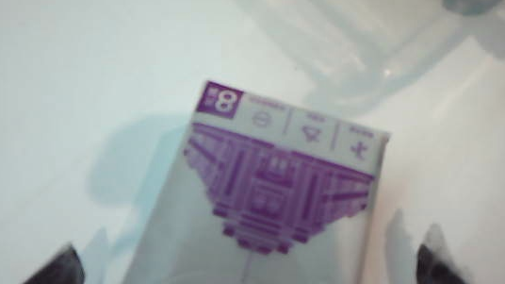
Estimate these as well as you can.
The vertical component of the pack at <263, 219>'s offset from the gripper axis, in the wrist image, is 0.3 cm up.
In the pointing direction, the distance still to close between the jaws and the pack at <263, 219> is 0.9 cm.
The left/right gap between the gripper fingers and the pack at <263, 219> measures 0.3 cm right.
